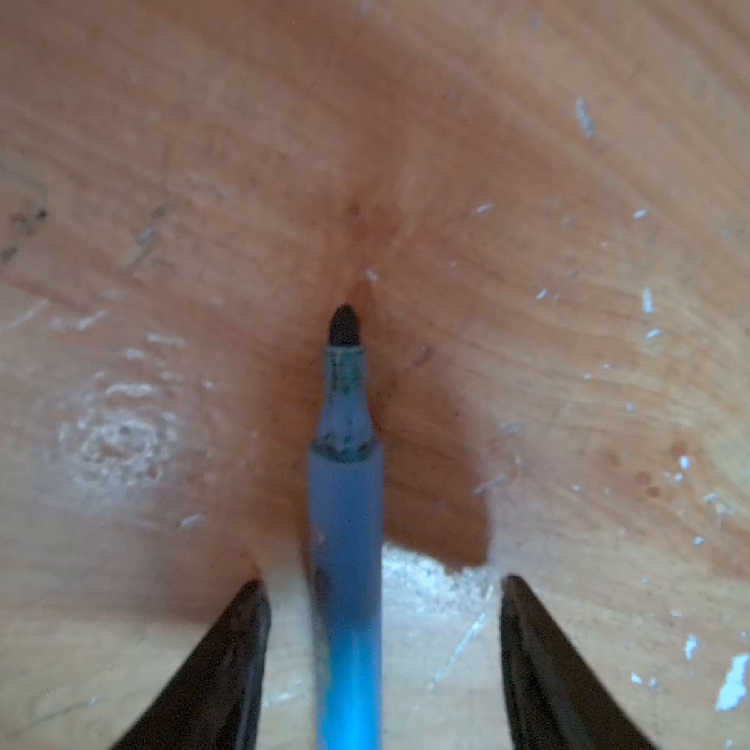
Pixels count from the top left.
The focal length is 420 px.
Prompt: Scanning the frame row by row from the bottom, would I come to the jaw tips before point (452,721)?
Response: no

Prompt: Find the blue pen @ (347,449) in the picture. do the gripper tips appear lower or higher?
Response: lower

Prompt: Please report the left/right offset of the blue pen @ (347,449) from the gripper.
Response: left 0.5 cm

